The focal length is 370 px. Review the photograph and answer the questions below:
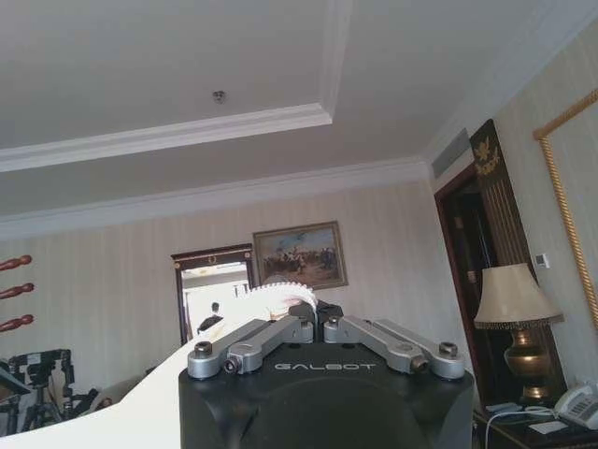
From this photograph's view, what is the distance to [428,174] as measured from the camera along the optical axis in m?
3.56

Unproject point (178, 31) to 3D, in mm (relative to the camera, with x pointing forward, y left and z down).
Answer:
(1746, 557, -938)

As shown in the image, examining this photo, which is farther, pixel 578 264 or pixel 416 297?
pixel 416 297

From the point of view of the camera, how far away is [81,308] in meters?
3.37

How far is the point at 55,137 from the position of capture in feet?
8.20

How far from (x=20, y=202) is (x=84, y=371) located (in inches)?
63.38

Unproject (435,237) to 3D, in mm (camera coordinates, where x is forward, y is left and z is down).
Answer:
(3441, -1331, 101)

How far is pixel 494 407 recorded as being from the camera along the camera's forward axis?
1.93 metres

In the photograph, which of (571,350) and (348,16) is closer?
(348,16)

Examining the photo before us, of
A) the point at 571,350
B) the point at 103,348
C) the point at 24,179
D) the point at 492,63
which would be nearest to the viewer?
the point at 571,350

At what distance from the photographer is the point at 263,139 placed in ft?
8.98

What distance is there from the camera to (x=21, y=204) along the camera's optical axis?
3234mm

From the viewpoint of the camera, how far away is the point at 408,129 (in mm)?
2965

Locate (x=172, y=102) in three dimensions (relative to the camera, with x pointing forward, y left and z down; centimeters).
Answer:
(230.9, 77.5, -78.6)

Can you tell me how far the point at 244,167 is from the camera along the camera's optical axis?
3.23m

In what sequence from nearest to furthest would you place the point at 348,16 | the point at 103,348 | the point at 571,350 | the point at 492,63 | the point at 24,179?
the point at 348,16, the point at 571,350, the point at 492,63, the point at 24,179, the point at 103,348

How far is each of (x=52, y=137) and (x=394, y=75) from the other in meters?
2.30

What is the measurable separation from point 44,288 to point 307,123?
289.7 centimetres

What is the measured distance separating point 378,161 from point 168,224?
6.985 ft

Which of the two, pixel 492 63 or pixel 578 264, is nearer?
pixel 578 264

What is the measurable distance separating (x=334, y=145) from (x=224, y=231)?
1316 mm

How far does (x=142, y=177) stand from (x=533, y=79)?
2820 millimetres

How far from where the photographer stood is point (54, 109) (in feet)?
7.20
